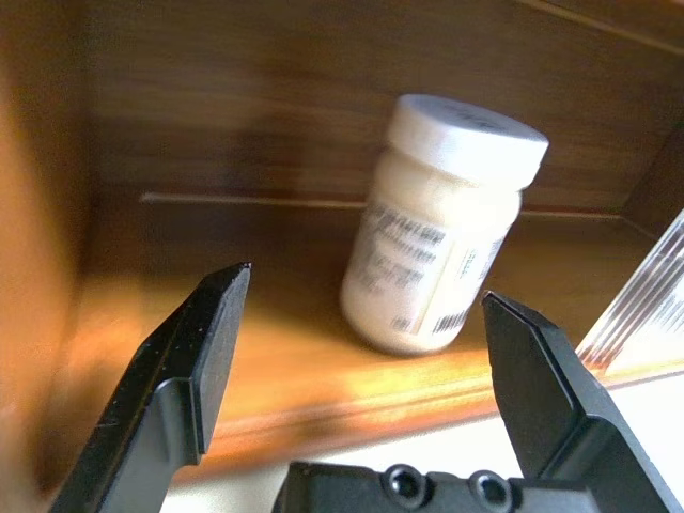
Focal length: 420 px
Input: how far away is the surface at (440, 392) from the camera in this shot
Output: Its depth is about 16 cm.
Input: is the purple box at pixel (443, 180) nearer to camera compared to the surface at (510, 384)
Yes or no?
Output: This image doesn't seem to have a purple box in it.
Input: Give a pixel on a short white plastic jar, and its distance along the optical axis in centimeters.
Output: (445, 223), 14 cm
